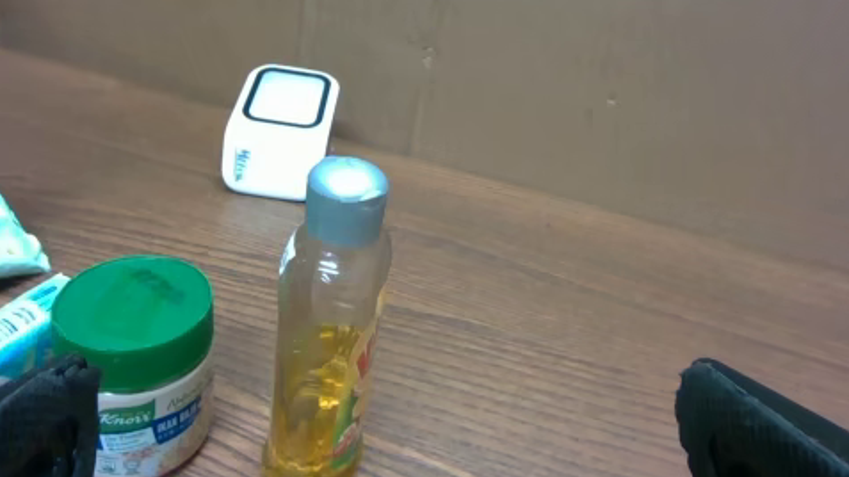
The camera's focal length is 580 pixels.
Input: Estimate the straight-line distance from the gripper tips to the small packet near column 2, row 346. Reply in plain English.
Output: I'd put it at 24.8 cm.
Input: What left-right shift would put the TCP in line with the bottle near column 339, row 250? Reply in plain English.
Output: Should be 2.4 cm to the left.
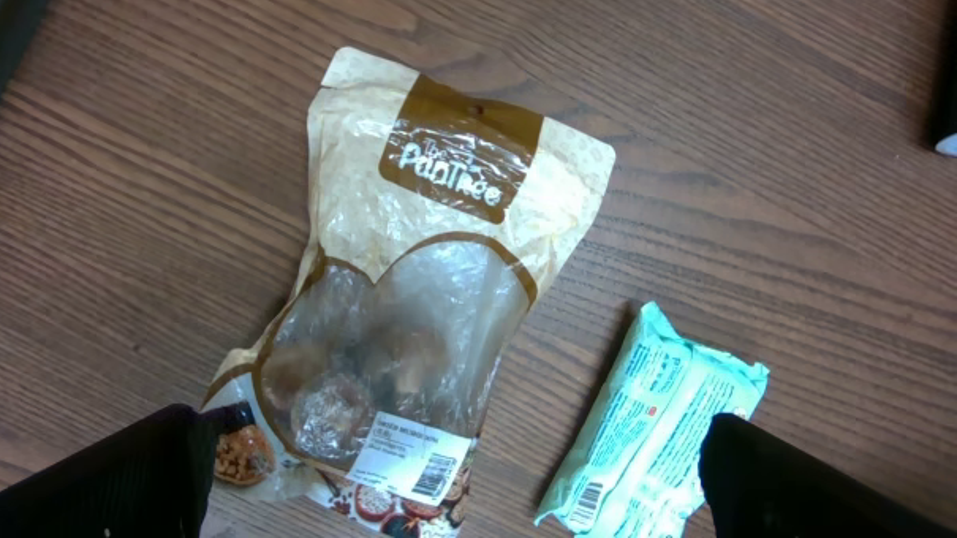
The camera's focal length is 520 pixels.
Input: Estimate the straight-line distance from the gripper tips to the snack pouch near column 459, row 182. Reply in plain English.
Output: I'd put it at 17.1 cm.
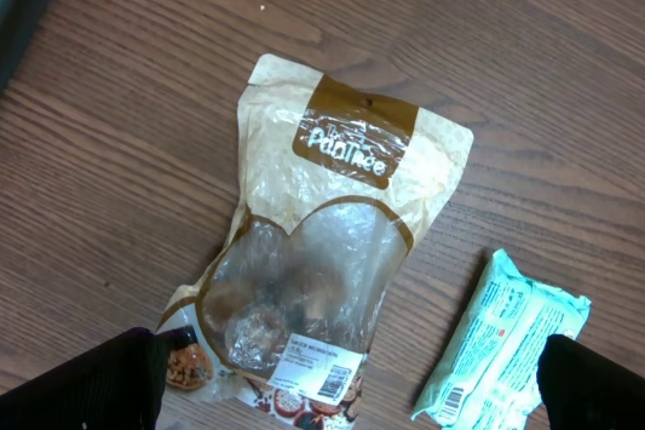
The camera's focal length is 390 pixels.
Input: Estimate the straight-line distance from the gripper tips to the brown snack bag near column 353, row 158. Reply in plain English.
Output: I'd put it at 17.1 cm.
